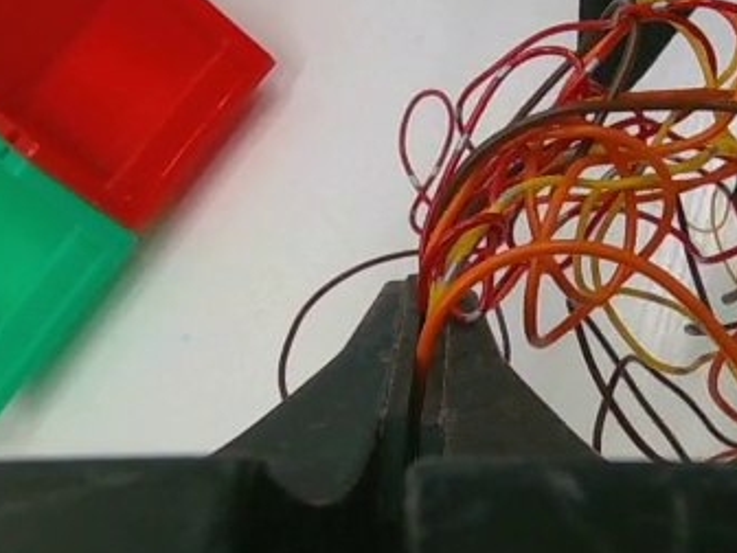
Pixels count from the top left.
Checking: how far is the point at column 707, row 551 from my camera right now in inches?
1.2 inches
What's the distance to the point at column 321, row 159 from the camera position in inches?
18.6 inches
Which is closer to the camera if you compare the point at column 507, row 84 and the point at column 499, row 378?
The point at column 499, row 378
What's the depth of the point at column 295, row 51 in this frame in inches?
19.8 inches
From the point at column 707, row 551, how far is the point at column 367, row 271 in inches?
16.1 inches
what is distance of the point at column 301, row 141 to the camera
[inches]
18.9 inches
Could you tell me how far apart the point at column 321, row 159 and the point at column 499, row 378 really are in inches?
15.1 inches
How far does the point at column 367, row 271 lie from the point of view of this shot in inches?
17.3 inches
